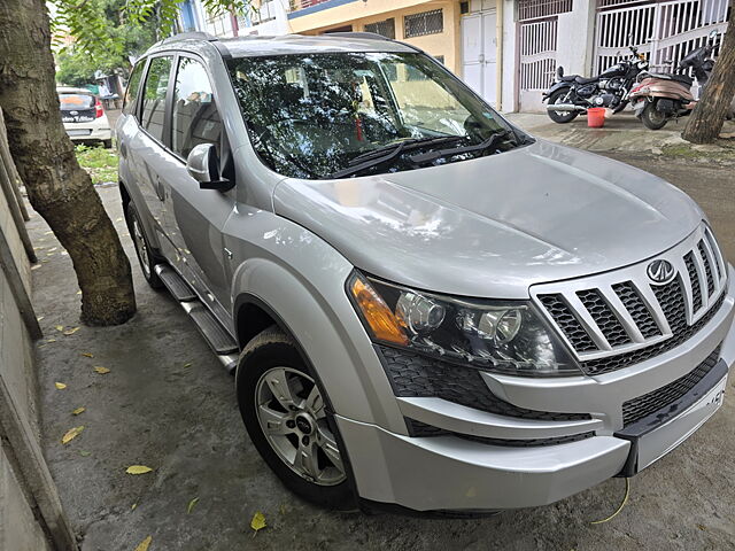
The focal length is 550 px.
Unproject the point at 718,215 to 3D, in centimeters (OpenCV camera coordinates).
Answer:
(339, -58, 527)

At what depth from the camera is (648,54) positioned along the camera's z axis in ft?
33.2

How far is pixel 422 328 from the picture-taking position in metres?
1.61

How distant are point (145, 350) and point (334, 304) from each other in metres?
2.46

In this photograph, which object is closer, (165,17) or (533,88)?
(165,17)

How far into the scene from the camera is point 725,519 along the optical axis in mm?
2121

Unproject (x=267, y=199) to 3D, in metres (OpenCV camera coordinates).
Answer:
(-0.40, -0.30, 2.18)

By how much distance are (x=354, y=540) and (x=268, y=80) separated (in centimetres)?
209

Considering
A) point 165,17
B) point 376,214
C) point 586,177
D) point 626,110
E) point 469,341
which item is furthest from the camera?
point 626,110

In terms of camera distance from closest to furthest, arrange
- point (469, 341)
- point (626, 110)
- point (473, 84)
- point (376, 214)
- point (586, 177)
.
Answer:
1. point (469, 341)
2. point (376, 214)
3. point (586, 177)
4. point (626, 110)
5. point (473, 84)

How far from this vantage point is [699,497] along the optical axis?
223 centimetres

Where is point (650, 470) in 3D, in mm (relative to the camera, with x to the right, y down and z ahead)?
(1242, 854, 2396)

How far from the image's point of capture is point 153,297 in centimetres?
449

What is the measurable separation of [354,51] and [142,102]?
1829mm

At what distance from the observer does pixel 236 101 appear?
2.51m

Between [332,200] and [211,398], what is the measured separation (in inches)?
63.8

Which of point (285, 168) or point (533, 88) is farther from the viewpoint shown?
point (533, 88)

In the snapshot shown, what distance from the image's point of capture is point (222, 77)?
2.61 meters

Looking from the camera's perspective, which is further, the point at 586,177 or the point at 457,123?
the point at 457,123

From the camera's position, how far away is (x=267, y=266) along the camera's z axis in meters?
2.05

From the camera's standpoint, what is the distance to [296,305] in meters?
1.86

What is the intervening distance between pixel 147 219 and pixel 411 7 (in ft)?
43.9

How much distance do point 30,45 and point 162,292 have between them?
6.75 feet
